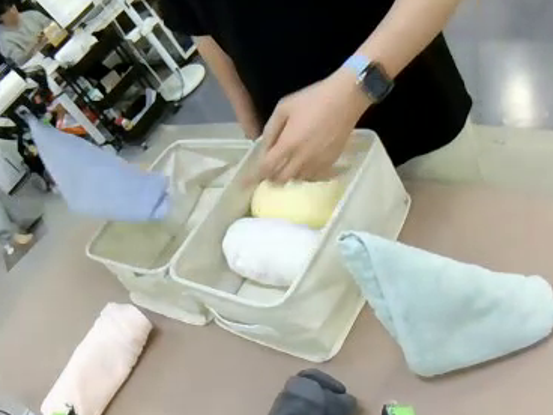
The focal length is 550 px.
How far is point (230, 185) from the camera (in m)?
0.80
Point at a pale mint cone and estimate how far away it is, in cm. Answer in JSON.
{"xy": [447, 310], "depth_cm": 52.6}
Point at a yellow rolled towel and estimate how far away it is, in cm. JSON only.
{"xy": [298, 202], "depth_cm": 76.5}
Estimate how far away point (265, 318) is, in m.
0.63
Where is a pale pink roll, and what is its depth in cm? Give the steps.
Position in the image: (98, 361)
Edges: (74, 353), (124, 384)
Size in the image = sqrt((124 - 74)**2 + (384 - 353)**2) = 59 px
Actual size ~ 9.3 cm
Distance = focal length * actual size / size in the image = 550 * 9.3 / 59 = 86.7 cm
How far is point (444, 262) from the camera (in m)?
0.52
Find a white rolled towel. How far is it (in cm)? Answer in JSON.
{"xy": [266, 248], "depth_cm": 74.8}
